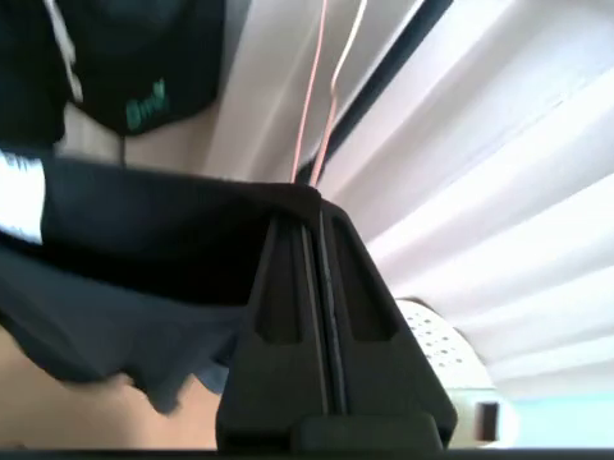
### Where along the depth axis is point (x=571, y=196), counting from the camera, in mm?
690 millimetres

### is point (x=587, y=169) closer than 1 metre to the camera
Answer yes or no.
yes

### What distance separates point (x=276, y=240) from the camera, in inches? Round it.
4 inches

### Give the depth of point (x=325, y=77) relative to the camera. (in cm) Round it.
68 centimetres

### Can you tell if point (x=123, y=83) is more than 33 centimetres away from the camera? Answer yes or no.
yes

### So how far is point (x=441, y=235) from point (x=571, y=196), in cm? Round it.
27 centimetres

